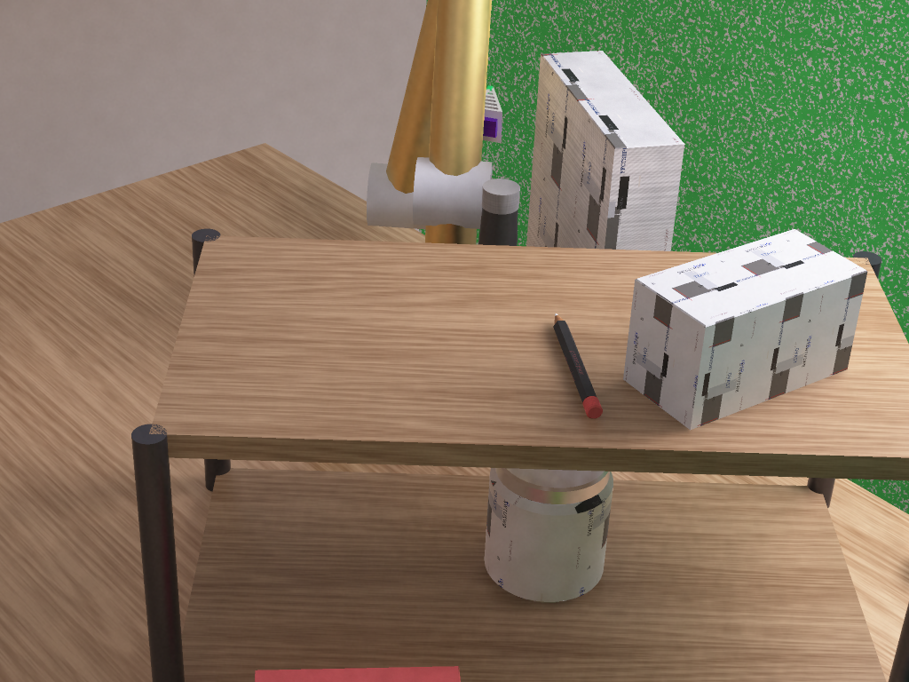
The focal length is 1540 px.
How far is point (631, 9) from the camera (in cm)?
166.6
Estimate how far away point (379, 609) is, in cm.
111.6
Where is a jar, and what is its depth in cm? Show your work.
Position in the image: (547, 531)
Edge pixels: (486, 531), (606, 539)
Size in pixels = √((606 − 486)² + (539 − 531)²) = 120 px
Physical size ≈ 8.7 cm
Distance = focal length × physical size ÷ size in pixels = 1540 × 8.7 ÷ 120 = 111.6 cm
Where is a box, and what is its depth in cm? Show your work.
Position in the image: (742, 327)
Edge pixels: (625, 366), (862, 291)
Size in pixels = √((862 − 625)² + (366 − 291)²) = 249 px
Physical size ≈ 15.9 cm
Distance = focal length × physical size ÷ size in pixels = 1540 × 15.9 ÷ 249 = 98.3 cm
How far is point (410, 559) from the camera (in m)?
1.165
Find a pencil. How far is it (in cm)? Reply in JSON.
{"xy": [577, 368], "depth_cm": 98.7}
